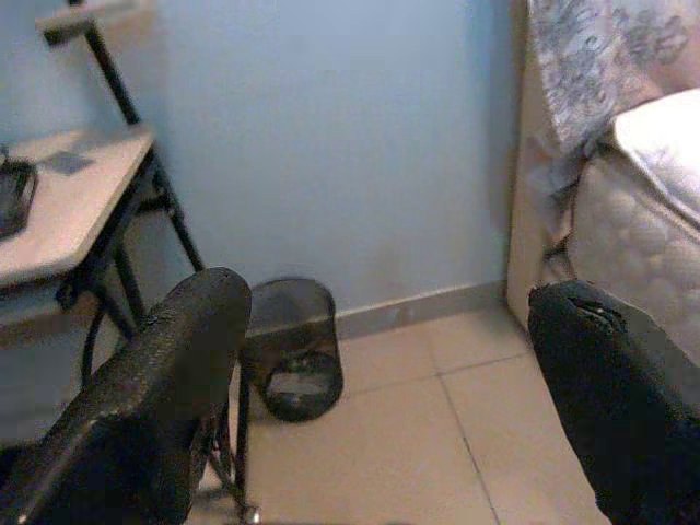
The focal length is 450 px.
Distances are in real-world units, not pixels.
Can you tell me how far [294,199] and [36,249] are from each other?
0.515m

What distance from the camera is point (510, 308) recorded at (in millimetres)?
1152

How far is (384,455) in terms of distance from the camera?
2.999 feet

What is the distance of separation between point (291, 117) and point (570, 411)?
32.44 inches

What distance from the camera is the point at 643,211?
0.657 meters

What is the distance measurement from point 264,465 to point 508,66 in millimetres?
936

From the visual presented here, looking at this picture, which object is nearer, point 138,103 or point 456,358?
point 138,103

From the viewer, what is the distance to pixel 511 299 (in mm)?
1139

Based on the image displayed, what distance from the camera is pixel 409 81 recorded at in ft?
2.751

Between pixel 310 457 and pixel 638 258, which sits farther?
pixel 310 457

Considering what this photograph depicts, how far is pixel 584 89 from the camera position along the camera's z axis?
681 millimetres

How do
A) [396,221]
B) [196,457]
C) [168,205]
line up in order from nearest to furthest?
1. [196,457]
2. [168,205]
3. [396,221]

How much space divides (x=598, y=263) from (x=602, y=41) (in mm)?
353

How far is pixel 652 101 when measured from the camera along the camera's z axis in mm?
723

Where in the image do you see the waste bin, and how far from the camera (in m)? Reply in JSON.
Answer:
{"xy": [291, 361], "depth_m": 1.095}

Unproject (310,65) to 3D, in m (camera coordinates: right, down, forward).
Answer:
(-0.078, -0.354, 0.796)

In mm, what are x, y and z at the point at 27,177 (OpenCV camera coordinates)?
(-422, -112, 578)

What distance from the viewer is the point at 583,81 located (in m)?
0.676
